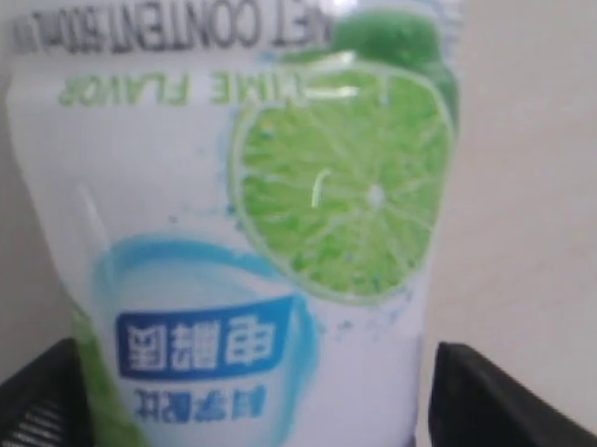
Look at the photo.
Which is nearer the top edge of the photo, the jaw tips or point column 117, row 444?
The jaw tips.
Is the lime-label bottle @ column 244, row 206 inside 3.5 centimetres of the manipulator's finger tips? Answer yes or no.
No.
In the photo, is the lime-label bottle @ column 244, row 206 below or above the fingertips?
Above.
